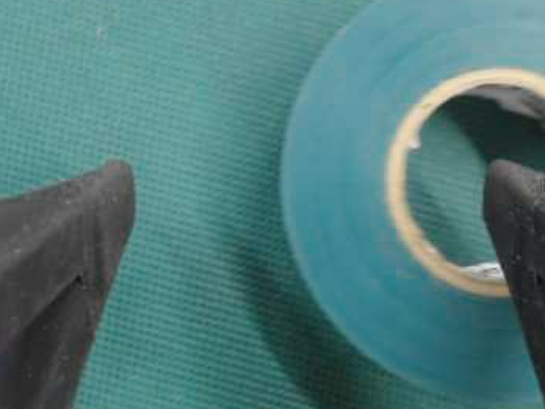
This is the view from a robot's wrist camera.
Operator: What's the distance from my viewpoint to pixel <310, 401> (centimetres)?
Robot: 18.1 cm
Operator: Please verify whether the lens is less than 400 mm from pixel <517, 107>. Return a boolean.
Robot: true
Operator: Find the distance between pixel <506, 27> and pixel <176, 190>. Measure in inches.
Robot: 2.6 in
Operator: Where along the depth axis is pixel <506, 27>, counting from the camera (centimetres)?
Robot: 16.2 cm
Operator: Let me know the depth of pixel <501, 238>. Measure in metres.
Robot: 0.159 m
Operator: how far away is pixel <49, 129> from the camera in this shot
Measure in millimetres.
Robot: 182 mm
